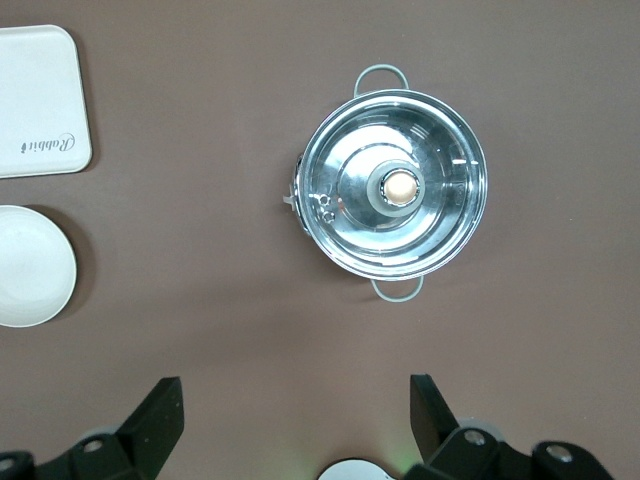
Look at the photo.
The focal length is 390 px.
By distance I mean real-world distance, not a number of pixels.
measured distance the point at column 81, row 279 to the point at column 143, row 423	24.7 inches
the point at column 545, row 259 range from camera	24.8 inches
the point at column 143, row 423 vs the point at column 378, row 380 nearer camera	The point at column 143, row 423
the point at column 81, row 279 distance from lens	25.2 inches
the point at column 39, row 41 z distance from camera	23.4 inches
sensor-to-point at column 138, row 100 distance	23.7 inches
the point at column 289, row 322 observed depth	25.5 inches
